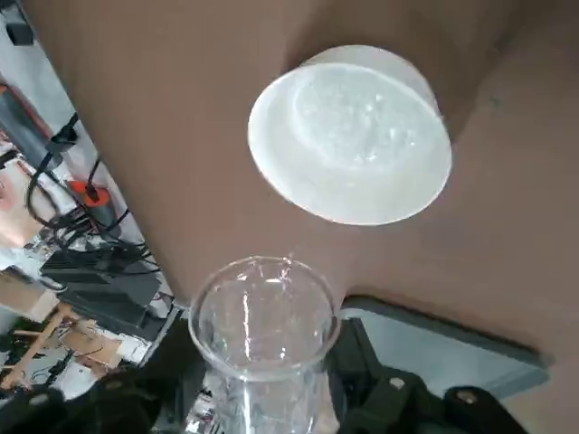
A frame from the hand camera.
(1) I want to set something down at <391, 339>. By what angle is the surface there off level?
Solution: 1°.
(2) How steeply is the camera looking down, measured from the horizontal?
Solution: 35°.
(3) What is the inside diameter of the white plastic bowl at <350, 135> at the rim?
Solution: 11.2 centimetres.
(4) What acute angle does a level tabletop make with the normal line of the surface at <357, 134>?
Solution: 87°.
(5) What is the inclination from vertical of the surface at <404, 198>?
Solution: 43°.
